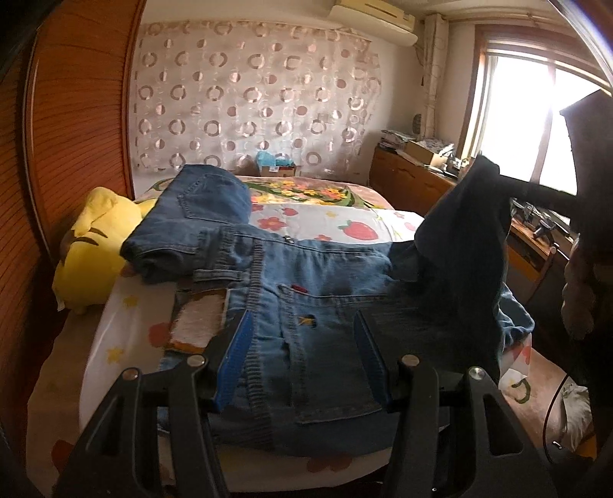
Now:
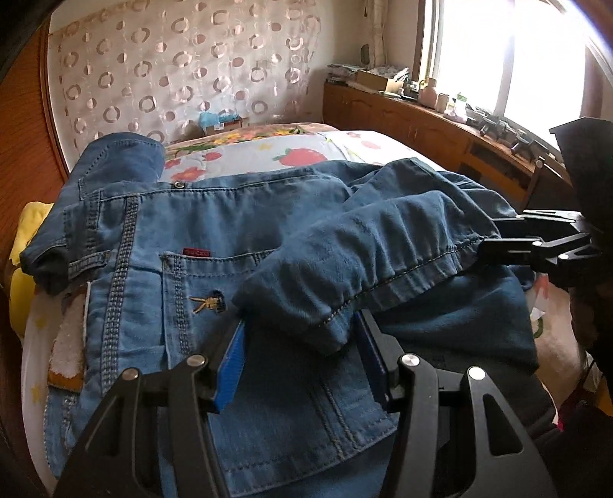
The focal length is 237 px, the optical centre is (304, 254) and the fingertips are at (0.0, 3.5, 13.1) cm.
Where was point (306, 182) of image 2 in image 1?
[368, 257]
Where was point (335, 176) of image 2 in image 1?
[385, 255]
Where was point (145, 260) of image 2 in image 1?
[269, 285]
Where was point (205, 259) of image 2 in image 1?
[304, 294]
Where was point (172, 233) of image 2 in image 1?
[283, 273]
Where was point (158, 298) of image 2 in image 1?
[277, 310]
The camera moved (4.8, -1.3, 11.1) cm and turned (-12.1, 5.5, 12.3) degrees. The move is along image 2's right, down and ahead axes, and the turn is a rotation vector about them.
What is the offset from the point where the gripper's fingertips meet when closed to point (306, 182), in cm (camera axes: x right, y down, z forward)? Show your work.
Match in image 1: (368, 257)
Lens distortion: too large to triangulate
Depth by eye ≈ 20.8 cm
Right of the camera ≈ 0.2 cm
Down from the camera ≈ -6.5 cm
From the fingertips = (right, down, depth) − fingertips = (0.2, -6.5, 20.8) − (0.0, 3.5, 13.1) = (0.2, -10.0, 7.7) cm
Between the fingers? no
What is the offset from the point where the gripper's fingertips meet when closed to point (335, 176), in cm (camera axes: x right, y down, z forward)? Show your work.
Match in image 1: (385, 255)
Lens distortion: too large to triangulate
Depth by eye ≈ 23.7 cm
Right of the camera ≈ 3.2 cm
Down from the camera ≈ -8.1 cm
From the fingertips = (right, down, depth) − fingertips = (3.2, -8.1, 23.7) − (0.0, 3.5, 13.1) = (3.2, -11.6, 10.6) cm
Between the fingers? no
